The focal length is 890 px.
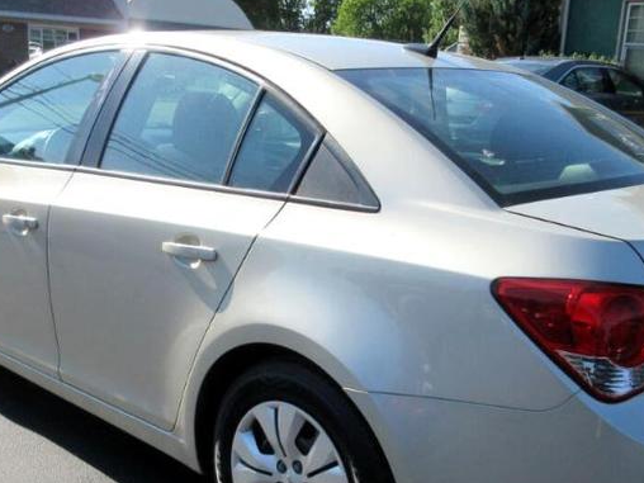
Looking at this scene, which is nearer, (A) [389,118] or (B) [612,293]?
(B) [612,293]

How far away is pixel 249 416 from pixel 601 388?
1.05m

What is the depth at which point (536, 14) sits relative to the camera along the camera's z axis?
20.2 m

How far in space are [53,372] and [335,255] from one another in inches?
59.8

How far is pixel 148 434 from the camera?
9.78 feet

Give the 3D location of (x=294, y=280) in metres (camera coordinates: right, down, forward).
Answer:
(-0.07, 0.11, 2.41)

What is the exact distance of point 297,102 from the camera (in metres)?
2.71

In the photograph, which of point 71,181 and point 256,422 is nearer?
point 256,422

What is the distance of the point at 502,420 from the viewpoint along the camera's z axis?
79.9 inches

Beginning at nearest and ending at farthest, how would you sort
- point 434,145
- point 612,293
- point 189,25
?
point 612,293, point 434,145, point 189,25

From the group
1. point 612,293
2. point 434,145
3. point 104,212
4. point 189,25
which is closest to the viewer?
point 612,293

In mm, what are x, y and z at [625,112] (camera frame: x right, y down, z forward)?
(4277, -1812, 12598)

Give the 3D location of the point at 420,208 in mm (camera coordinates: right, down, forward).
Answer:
(254, -84, 2309)

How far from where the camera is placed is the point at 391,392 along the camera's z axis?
2.17m

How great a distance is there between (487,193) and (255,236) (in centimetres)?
67

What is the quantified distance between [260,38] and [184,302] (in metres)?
0.99

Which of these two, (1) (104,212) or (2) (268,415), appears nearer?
(2) (268,415)

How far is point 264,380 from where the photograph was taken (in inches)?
98.1

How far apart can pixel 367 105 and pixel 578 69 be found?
9.76m

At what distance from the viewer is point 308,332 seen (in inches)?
91.7

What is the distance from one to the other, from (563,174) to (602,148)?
0.40 m

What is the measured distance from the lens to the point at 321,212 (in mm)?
2486

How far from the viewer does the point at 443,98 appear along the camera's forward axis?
9.49ft
